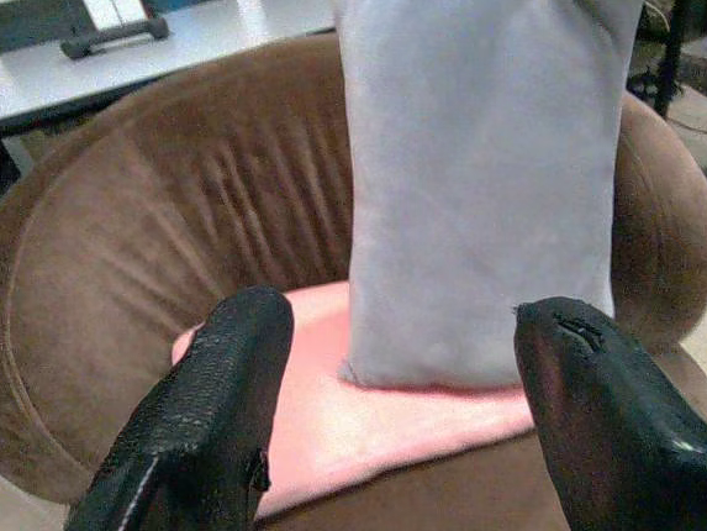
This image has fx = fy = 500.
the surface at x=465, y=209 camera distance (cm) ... 41
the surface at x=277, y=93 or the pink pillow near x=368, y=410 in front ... pink pillow near x=368, y=410
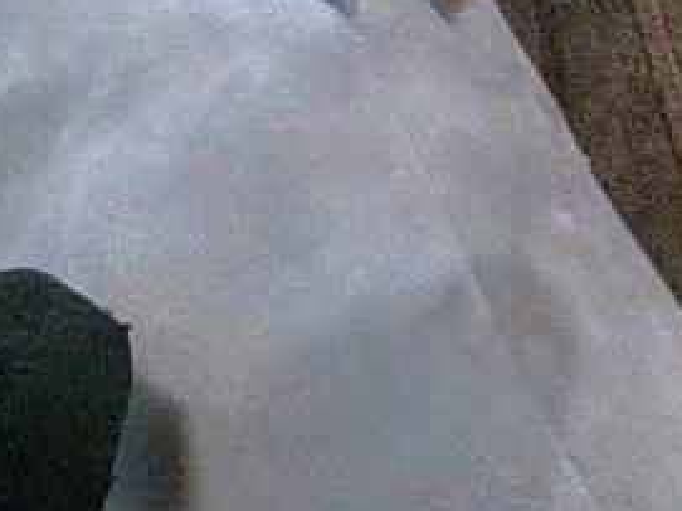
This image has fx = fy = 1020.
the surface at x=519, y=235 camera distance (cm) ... 14
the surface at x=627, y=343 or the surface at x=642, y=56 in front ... surface at x=627, y=343
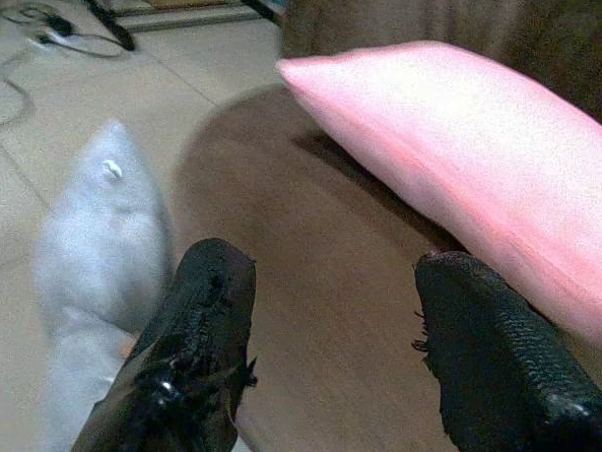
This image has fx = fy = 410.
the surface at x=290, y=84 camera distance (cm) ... 43
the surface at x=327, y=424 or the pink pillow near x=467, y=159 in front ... surface at x=327, y=424
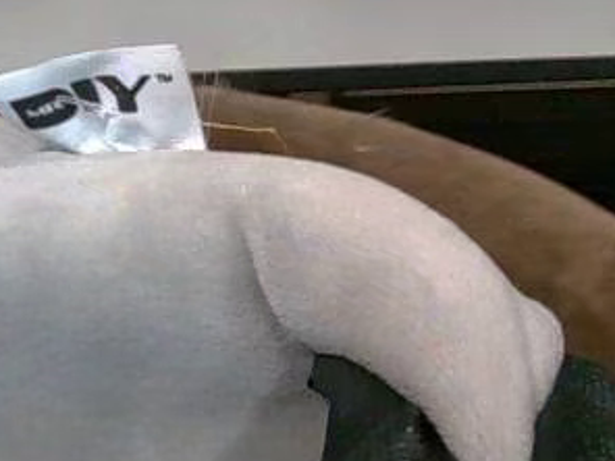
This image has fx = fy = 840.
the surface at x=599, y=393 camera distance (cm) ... 7
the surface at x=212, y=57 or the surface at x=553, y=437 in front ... surface at x=553, y=437
